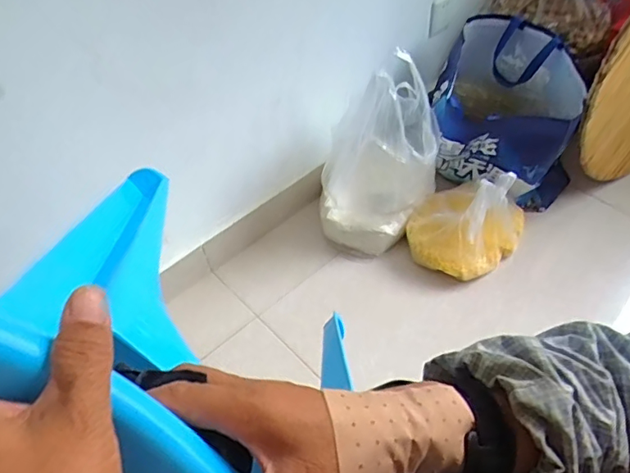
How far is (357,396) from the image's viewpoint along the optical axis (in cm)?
27.9

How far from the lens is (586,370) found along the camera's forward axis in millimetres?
310

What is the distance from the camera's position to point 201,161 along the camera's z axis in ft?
3.905

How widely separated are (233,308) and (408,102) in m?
0.598

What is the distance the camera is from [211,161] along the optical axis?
1.199 m

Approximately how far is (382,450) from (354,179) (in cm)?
90.2

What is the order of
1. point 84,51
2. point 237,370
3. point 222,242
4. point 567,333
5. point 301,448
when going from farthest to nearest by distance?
point 222,242
point 237,370
point 84,51
point 567,333
point 301,448

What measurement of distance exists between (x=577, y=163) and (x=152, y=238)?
101.3cm

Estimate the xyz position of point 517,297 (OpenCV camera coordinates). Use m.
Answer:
(0.483, 0.145, 1.270)

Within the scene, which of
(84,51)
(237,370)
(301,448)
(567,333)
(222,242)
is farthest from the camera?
(222,242)

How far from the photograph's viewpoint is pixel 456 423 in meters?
0.278

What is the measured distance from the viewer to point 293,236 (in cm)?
124.6

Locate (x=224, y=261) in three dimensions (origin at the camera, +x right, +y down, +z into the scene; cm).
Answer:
(-20.3, 5.7, 121.0)

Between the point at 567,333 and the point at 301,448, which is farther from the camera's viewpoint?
the point at 567,333

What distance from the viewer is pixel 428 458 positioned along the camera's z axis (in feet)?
0.886

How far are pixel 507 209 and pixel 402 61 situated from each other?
41.2cm

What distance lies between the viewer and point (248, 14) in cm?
103.1

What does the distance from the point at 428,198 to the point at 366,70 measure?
1.064 ft

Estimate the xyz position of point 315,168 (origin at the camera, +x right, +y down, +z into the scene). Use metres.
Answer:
(0.000, -0.158, 1.255)

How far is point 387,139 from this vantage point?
1.059 metres

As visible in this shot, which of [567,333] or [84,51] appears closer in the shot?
[567,333]

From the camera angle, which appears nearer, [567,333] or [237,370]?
[567,333]

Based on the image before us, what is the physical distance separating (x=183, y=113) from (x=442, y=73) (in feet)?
2.136
